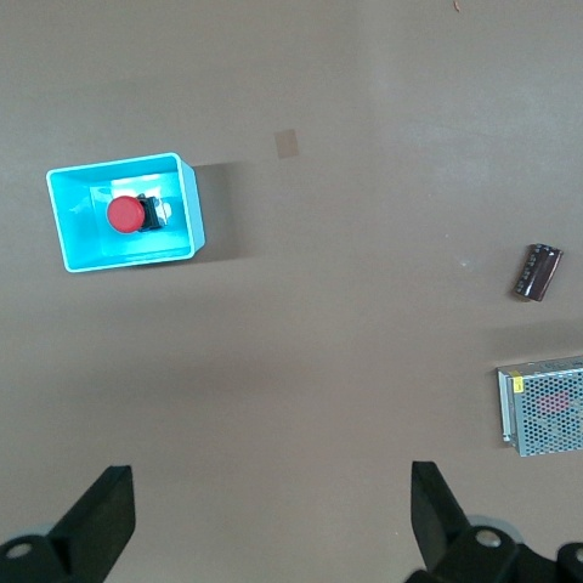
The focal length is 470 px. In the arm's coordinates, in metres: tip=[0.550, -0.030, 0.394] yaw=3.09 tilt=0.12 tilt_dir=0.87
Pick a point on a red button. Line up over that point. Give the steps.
Red button: pixel (124, 211)
Going straight down, the gripper lands at: (322, 285)
Gap right in the image: about -0.197 m
Gap up in the image: about 0.091 m
Image right, in the arm's axes = (cos(yaw), sin(yaw)) = (cos(3.09), sin(3.09)) = (-0.999, 0.052)
Image up, in the arm's axes = (-sin(yaw), cos(yaw)) = (-0.052, -0.999)
Move = gap right * image right + gap up * image up = -0.197 * (-0.999, 0.052) + 0.091 * (-0.052, -0.999) = (0.192, -0.101) m
New position = tip + move = (0.550, -0.030) + (0.192, -0.101) = (0.742, -0.131) m
Length of the move = sqrt(0.192^2 + (-0.101)^2) = 0.217 m
Lined up to begin with (within 0.02 m)? 0.217 >= 0.02, so no
